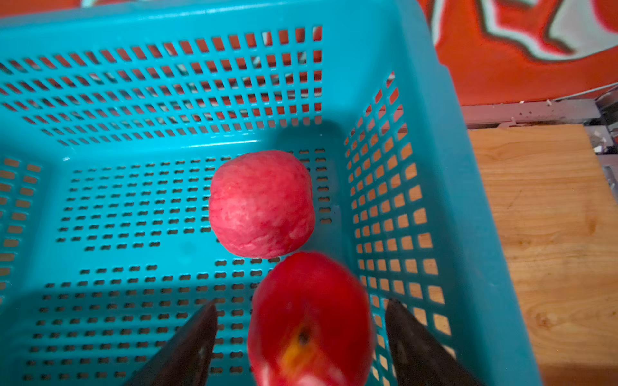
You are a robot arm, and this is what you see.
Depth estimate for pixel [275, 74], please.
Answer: 16.3 cm.
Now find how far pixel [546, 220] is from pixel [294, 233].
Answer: 21.3 cm.
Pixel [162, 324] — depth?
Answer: 17.4 cm.
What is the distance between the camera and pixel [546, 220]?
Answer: 18.0 cm.
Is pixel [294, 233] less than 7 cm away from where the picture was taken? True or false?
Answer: False.
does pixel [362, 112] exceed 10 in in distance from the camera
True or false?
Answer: False.
